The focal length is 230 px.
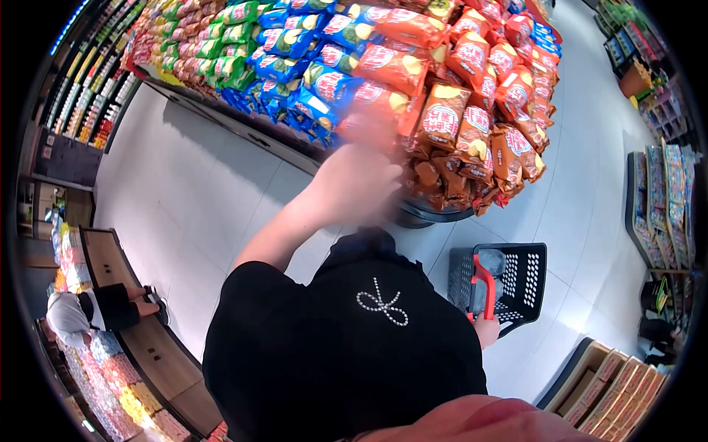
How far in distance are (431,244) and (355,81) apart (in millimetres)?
1198

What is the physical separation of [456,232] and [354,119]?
4.032 feet

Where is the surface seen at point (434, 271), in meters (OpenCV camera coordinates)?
(0.425, 0.332, 1.275)

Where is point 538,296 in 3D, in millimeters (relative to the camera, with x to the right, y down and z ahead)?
(853, 395, 802)

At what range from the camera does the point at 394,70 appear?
0.833ft

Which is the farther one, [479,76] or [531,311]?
[531,311]

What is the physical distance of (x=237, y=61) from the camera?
0.366 meters

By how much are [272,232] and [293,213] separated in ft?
0.137

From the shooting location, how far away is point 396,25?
226mm

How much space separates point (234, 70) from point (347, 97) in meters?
0.317

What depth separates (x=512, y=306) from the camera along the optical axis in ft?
3.089

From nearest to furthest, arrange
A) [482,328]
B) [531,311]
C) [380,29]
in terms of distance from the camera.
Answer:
[380,29] → [482,328] → [531,311]

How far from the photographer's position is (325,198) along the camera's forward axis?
0.244 m

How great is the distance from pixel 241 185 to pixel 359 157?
5.205 feet

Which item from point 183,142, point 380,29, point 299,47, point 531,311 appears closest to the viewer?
point 380,29

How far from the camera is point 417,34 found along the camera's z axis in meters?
0.221

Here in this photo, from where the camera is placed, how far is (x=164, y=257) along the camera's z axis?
1.640 meters

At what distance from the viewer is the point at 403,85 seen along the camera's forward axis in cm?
26.5

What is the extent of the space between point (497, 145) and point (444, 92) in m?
0.116

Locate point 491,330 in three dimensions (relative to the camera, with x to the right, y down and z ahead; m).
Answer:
(0.325, 0.289, 0.449)

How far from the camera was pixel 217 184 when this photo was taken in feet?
5.081

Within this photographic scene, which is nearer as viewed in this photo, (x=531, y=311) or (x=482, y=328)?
(x=482, y=328)

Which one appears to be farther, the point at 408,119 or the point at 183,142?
the point at 183,142
